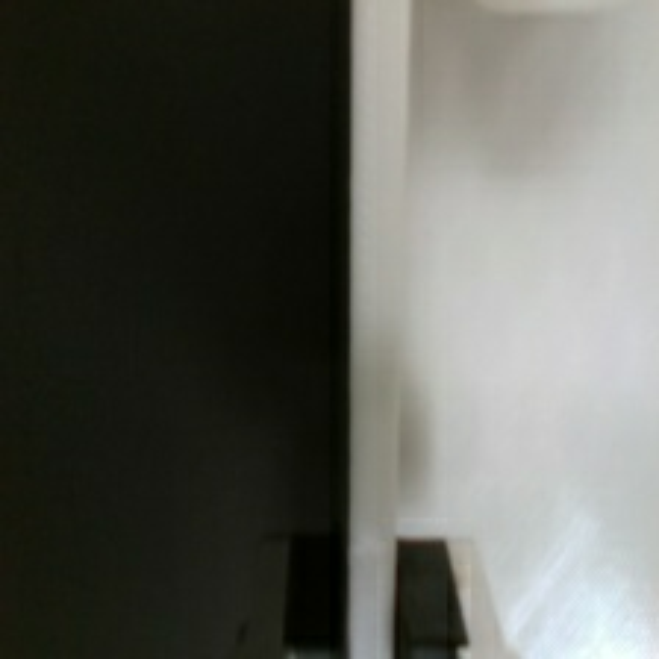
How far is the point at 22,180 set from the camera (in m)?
0.102

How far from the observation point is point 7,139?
10.1 centimetres

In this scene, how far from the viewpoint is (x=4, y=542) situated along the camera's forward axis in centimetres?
11.9
